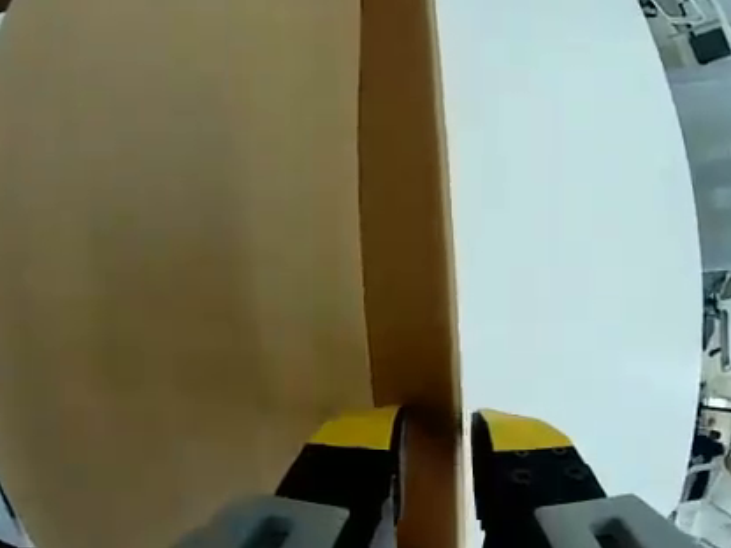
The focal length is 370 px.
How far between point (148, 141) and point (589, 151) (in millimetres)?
321

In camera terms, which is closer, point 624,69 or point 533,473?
point 533,473

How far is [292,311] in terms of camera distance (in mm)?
125

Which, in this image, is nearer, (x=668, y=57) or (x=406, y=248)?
(x=406, y=248)

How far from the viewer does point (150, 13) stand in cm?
8.8

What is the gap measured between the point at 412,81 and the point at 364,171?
1.49 inches

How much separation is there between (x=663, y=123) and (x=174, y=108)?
0.553 meters

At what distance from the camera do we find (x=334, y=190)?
133mm

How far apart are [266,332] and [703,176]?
2.777ft

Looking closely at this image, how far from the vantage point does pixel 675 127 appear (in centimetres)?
38.0

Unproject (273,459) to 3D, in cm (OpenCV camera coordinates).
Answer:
(-3.5, 6.6, 11.9)

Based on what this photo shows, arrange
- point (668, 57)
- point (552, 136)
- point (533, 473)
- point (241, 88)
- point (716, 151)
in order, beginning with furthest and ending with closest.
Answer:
point (668, 57), point (716, 151), point (552, 136), point (241, 88), point (533, 473)

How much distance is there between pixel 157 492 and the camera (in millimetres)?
94

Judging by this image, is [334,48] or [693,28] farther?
[693,28]

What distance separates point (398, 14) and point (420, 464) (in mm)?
172

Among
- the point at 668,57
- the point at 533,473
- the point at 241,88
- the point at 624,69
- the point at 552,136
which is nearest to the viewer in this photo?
the point at 533,473

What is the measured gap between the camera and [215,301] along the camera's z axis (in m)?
0.110

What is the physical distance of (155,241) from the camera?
0.323 ft

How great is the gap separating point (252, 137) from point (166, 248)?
0.153 ft

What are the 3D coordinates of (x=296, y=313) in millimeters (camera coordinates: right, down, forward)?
(-24, 14, 126)

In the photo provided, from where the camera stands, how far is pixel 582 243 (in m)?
0.258

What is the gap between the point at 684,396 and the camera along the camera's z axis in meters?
0.382

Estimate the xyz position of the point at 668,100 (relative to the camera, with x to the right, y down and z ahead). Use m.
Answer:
(0.453, -0.261, 0.378)
